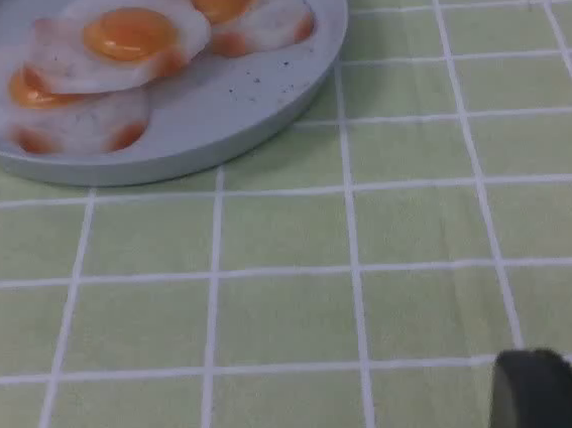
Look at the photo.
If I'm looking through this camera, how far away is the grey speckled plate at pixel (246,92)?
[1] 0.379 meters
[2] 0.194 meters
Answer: [1]
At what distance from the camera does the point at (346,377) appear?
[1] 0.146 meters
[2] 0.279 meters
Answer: [2]
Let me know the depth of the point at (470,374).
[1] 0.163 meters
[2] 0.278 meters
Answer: [2]
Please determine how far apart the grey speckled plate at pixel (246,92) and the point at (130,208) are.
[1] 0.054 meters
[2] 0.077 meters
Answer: [2]
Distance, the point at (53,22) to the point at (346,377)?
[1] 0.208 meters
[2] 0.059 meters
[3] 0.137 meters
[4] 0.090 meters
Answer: [1]
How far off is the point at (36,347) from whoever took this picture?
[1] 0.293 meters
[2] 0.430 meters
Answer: [1]
